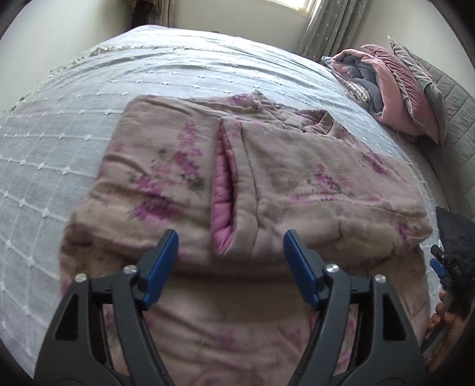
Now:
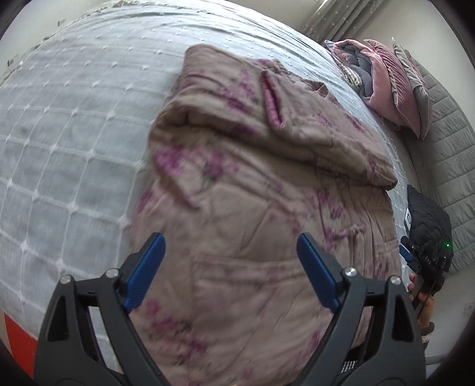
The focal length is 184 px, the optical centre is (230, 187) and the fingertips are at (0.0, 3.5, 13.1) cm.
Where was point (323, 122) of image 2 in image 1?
[326, 189]
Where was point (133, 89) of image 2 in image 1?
[69, 173]
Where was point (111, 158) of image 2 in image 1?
[44, 270]
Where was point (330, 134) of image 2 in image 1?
[337, 217]
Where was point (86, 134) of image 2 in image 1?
[27, 235]
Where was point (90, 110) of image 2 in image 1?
[32, 203]
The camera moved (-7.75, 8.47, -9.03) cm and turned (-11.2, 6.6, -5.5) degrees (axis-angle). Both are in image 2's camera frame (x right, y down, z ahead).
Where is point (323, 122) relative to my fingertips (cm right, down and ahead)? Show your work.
Match in image 1: (326, 189)
Lens distortion: too large to triangulate
Depth by eye ≈ 26.5 cm
Right of the camera ≈ 15.7 cm
Down from the camera ≈ -11.0 cm
Offset = (right, down, depth) - fingertips = (15.7, -11.0, 26.5) - (0.0, 3.5, 13.1) = (15.7, -14.5, 13.4) cm
Is that point where the fingertips would close? no
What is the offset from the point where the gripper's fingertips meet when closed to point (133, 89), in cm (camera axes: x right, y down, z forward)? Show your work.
Match in image 1: (69, 173)
Lens distortion: too large to triangulate
Depth by eye ≈ 23.0 cm
Right of the camera ≈ -15.4 cm
Down from the camera ≈ -15.4 cm
Offset = (right, down, depth) - fingertips = (-15.4, -15.4, 23.0) - (0.0, 3.5, 13.1) = (-15.4, -18.9, 9.9) cm
Is that point where the fingertips would close? no
